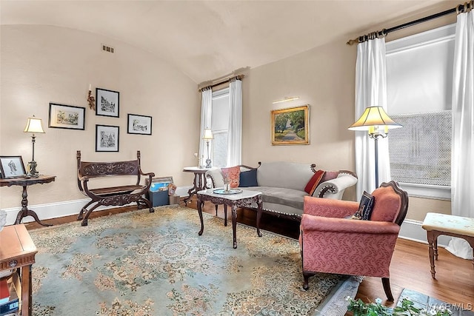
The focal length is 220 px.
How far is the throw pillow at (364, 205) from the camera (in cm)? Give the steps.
Edge pixels: (370, 193), (361, 219)
True size: about 23.7 cm
Size in pixels = sqrt((370 - 361)^2 + (219 - 193)^2) = 28 px
Depth = focal length * true size / size in pixels = 220 * 23.7 / 28 = 186.2 cm
